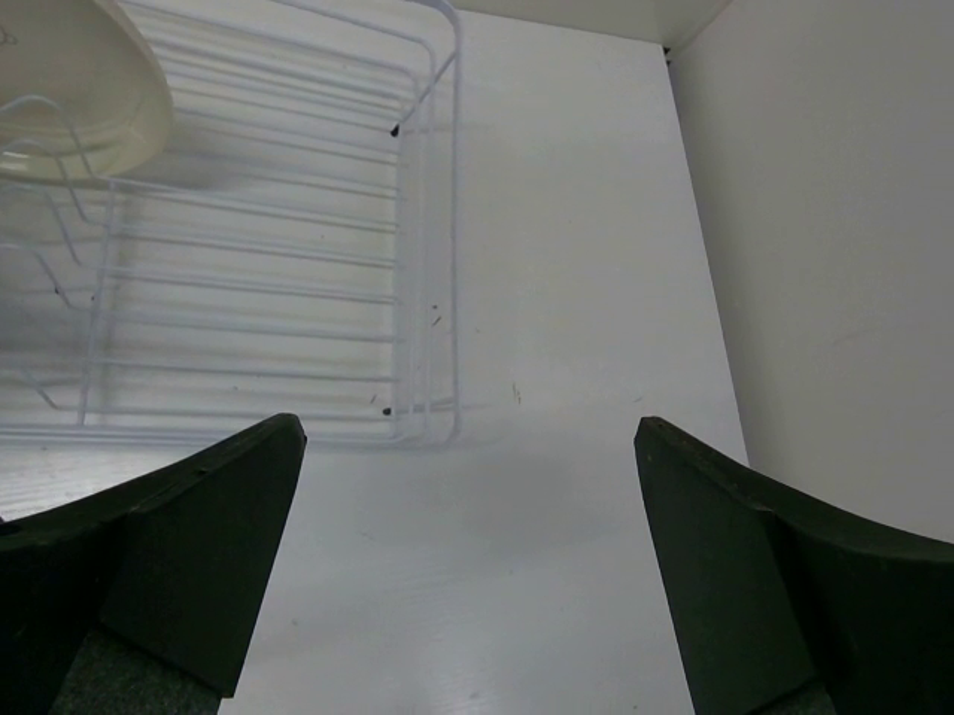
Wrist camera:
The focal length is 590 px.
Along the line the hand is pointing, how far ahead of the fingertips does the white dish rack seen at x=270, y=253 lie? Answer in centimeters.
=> 24.9 centimeters ahead.
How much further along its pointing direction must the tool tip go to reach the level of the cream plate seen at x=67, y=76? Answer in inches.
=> Approx. 9.1 inches.
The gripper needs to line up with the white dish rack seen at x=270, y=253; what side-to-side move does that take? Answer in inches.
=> Probably 6.2 inches to the left.
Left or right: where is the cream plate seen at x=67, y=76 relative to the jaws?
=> Left, judging by the image.
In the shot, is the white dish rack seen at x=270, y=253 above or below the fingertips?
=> In the shot, the white dish rack seen at x=270, y=253 is above the fingertips.
